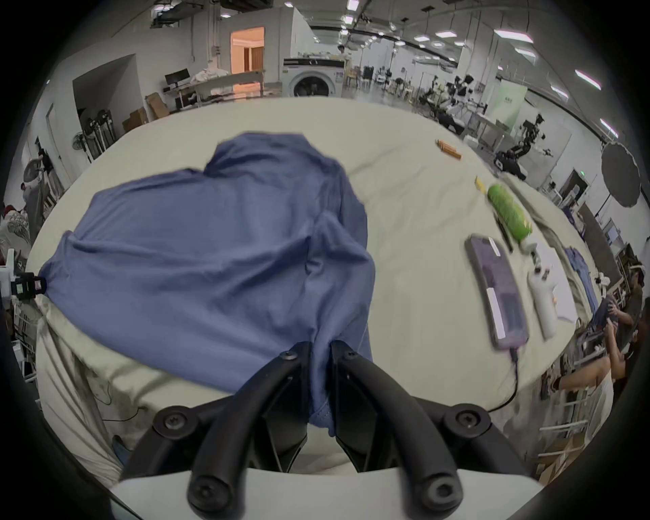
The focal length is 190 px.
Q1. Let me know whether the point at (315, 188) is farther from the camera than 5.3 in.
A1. Yep

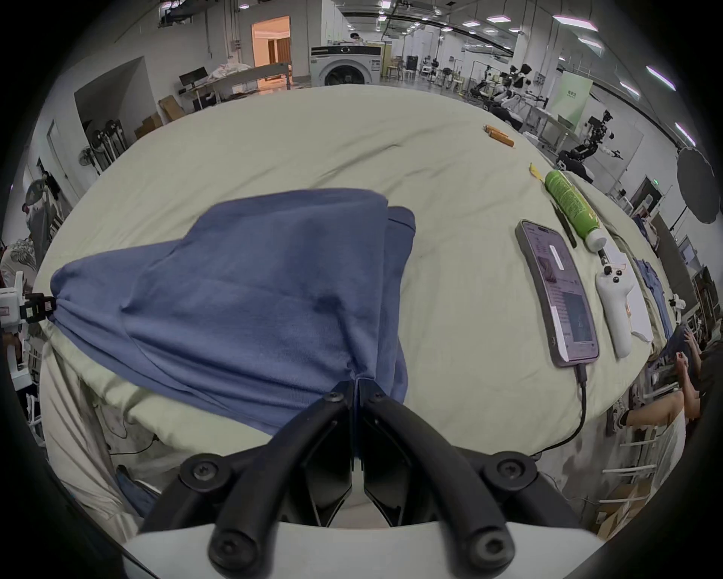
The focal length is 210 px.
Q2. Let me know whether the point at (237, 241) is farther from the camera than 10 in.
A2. Nope

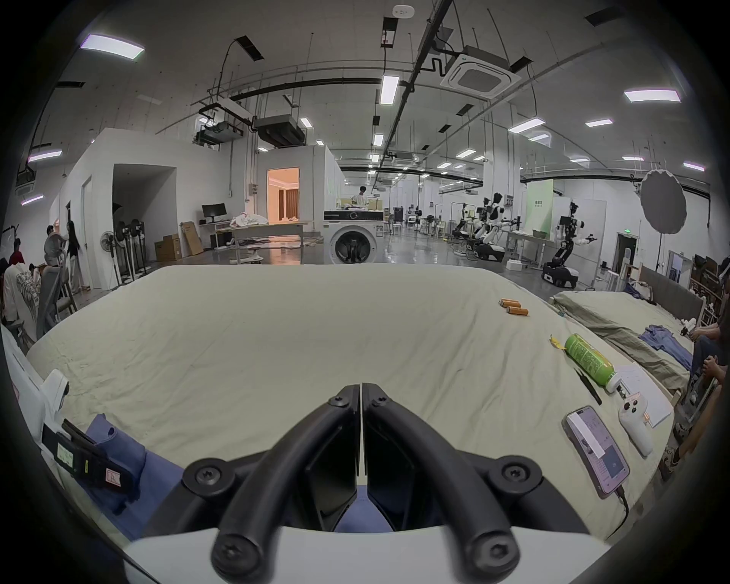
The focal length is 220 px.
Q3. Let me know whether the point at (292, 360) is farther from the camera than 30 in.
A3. Nope

